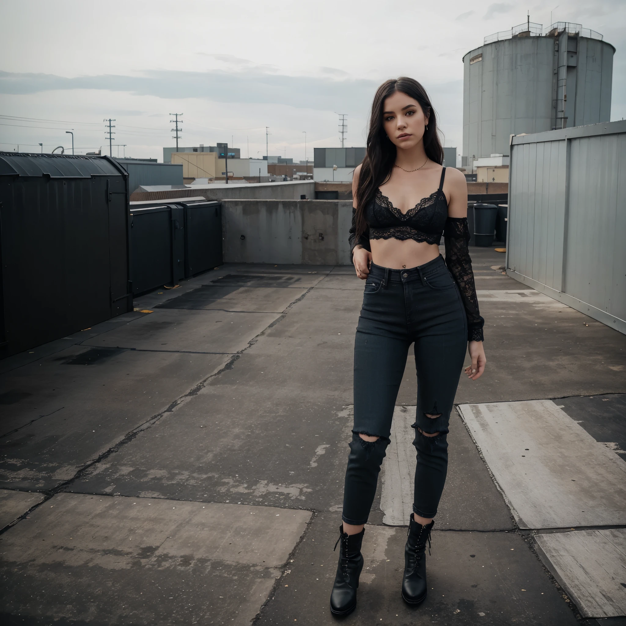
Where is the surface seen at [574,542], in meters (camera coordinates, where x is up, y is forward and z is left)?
(-1.08, 3.16, -1.22)

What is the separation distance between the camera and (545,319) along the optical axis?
8648mm

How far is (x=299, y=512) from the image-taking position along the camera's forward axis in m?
3.53

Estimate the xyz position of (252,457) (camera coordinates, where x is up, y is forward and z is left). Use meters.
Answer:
(-0.93, 4.32, 0.38)

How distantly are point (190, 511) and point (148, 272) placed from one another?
7.84 m

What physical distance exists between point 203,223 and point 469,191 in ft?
107

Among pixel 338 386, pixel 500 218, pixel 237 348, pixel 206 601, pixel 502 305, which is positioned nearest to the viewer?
pixel 206 601

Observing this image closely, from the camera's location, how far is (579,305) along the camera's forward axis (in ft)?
29.8

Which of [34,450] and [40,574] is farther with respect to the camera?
[34,450]

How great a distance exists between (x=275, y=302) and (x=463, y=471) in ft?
21.3

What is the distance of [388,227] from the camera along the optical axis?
2684mm

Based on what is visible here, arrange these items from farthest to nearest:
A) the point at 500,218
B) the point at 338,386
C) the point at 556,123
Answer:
the point at 556,123 → the point at 500,218 → the point at 338,386

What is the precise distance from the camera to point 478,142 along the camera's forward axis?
51812 millimetres

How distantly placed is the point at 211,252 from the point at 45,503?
10663 millimetres

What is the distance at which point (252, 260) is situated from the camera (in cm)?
1494

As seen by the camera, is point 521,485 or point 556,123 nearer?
point 521,485

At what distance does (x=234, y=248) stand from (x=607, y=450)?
11.5 metres

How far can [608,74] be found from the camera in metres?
49.5

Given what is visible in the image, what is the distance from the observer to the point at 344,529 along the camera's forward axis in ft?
8.86

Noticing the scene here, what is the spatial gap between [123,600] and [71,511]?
0.99m

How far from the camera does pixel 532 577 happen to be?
9.43 feet

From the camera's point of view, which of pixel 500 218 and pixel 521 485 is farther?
pixel 500 218

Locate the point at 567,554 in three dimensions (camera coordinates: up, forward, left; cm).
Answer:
(-109, 306, -115)
